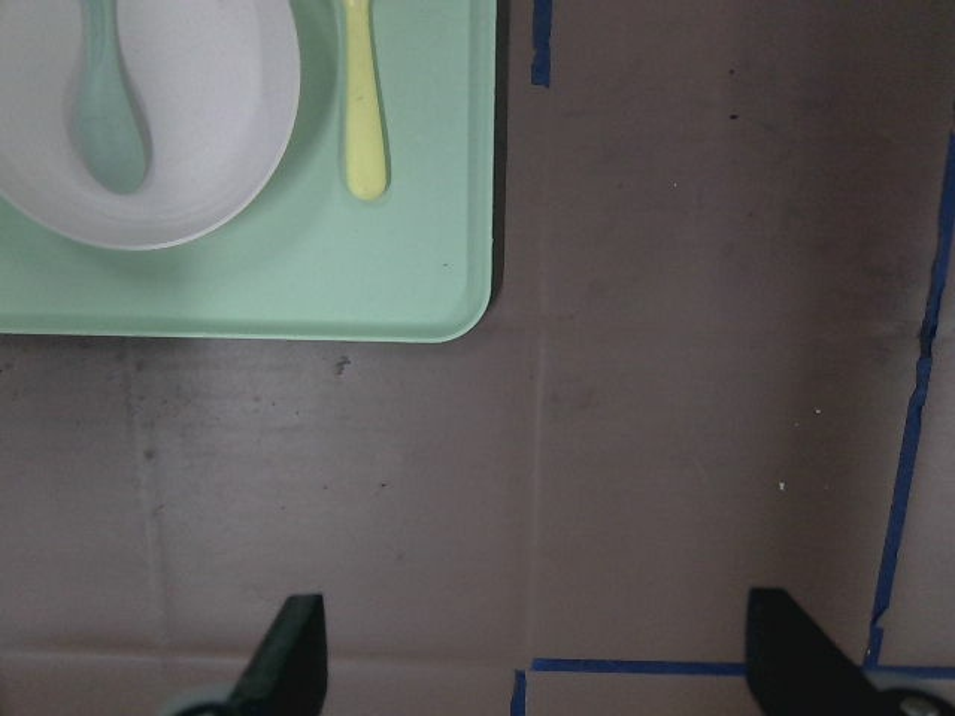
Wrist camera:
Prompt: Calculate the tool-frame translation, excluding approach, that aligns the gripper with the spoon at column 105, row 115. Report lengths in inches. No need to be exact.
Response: Left 9 inches, up 7 inches.

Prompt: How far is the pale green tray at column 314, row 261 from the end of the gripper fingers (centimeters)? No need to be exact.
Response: 29 centimeters.

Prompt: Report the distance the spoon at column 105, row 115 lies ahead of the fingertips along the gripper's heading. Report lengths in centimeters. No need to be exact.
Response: 24 centimeters.

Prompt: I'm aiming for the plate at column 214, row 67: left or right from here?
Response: Left.

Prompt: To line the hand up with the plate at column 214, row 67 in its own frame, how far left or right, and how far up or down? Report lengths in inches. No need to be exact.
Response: Left 6 inches, up 8 inches.

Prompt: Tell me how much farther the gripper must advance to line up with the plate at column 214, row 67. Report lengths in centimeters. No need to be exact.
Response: 24 centimeters.

